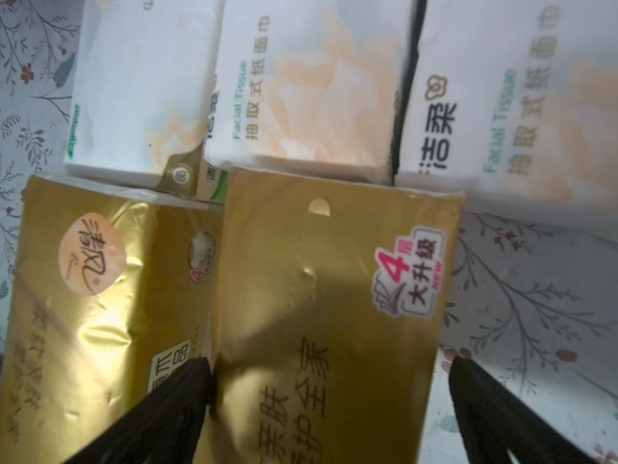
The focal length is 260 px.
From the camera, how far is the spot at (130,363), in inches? Its depth is about 4.7 in.
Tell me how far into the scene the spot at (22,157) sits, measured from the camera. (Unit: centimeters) It's about 26.6 cm away.
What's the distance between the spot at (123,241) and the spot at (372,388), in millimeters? Somewhere around 111 mm.
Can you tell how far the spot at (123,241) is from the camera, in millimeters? It's roughly 115 mm from the lens.
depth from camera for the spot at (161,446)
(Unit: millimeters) 78 mm or so.
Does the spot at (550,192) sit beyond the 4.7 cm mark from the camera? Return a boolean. true
